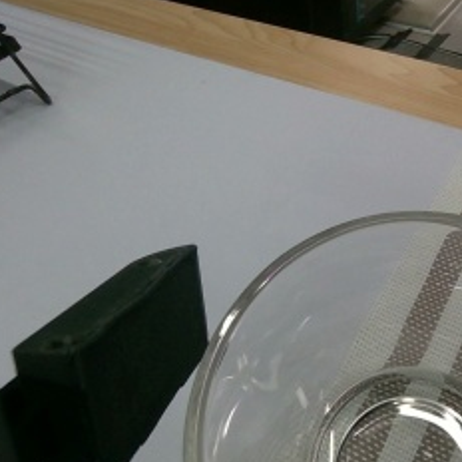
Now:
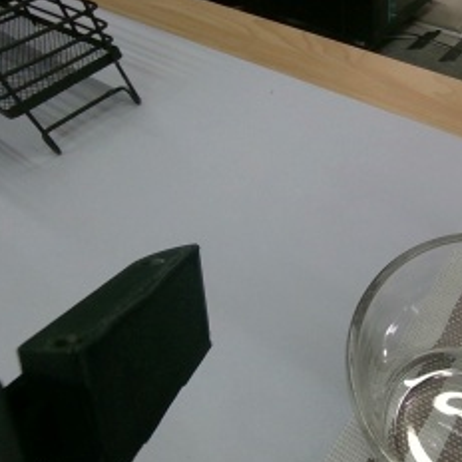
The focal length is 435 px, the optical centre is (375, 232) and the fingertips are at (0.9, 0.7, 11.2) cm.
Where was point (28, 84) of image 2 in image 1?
out of view
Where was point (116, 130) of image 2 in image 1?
[20, 134]
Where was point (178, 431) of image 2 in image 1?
out of view
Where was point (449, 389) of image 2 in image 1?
[403, 420]
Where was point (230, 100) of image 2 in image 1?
[155, 94]
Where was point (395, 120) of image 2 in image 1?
[342, 103]
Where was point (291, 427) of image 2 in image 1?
out of view
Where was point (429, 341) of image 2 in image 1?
[378, 359]
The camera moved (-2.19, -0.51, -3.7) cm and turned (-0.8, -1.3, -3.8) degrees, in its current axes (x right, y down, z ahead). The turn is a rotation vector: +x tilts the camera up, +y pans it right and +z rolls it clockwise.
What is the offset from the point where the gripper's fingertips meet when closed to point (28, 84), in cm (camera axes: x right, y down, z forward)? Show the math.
In image 1: out of view, so can't triangulate
Depth by eye ≈ 24.8 cm
Right of the camera ≈ -20.0 cm
Down from the camera ≈ -8.5 cm
Offset = (right, down, depth) - fingertips = (-20.0, -8.5, 24.8) - (0.9, 0.7, 11.2) = (-20.9, -9.2, 13.6) cm
Between the fingers? no
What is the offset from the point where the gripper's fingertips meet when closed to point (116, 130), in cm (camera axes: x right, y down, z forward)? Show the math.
In image 1: (20, 134)
Lens distortion: small
Corrected for the turn = (20, 134) rotated by (0.8, 1.3, 3.8) degrees = (42, 107)
Parallax in x = 42 - 116 = -74 px
Pixels from centre = 42 - 375 = -333 px
Depth = (focal length · move right - pixels from centre · move ahead) / parallax = (435 · (-2.19) - (-333) · (-3.7)) / (-74) = (-952.65 - 1232.1) / (-74) = -2184.75 / (-74) = 29.5 cm
Right of the camera ≈ -17.8 cm
Down from the camera ≈ -7.0 cm
Offset = (right, down, depth) - fingertips = (-17.8, -7.0, 29.5) - (0.9, 0.7, 11.2) = (-18.7, -7.7, 18.3) cm
Between the fingers? no
